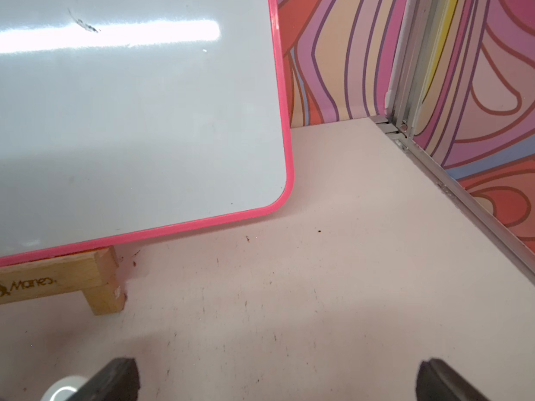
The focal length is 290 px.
Determine how far the end effector tips are from the pink-edged whiteboard near x=61, y=109. [m]

0.197

